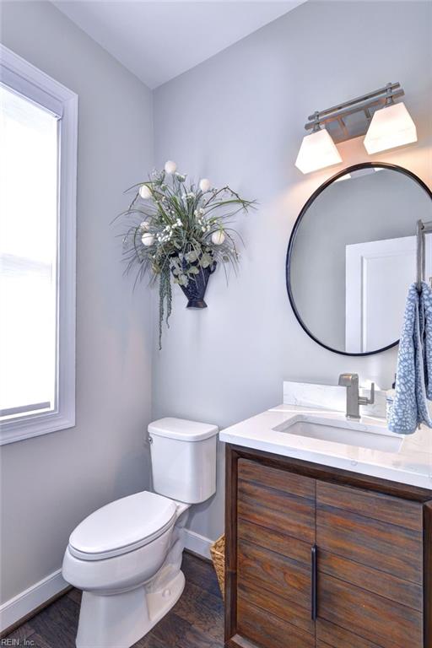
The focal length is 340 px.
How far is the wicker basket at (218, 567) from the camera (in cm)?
151.6
